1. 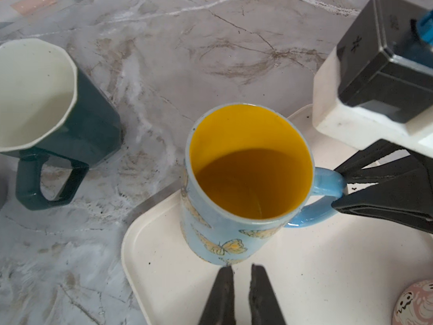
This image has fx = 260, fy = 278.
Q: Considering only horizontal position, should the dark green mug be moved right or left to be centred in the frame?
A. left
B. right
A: B. right
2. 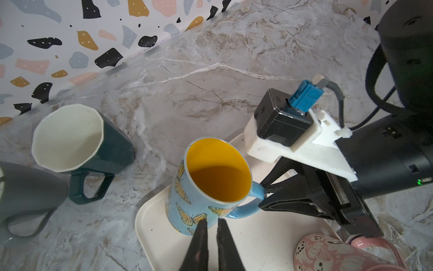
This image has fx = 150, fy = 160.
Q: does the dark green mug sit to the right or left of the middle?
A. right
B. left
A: B. left
